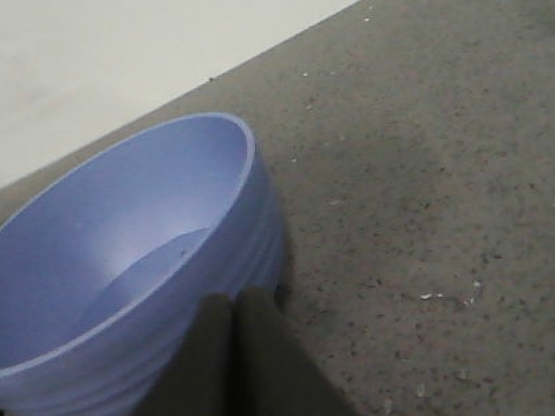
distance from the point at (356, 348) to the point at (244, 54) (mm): 367
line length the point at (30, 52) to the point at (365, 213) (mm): 374
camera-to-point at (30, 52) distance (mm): 554
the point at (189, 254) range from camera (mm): 213
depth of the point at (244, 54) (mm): 565
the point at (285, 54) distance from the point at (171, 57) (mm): 104
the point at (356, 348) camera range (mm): 253
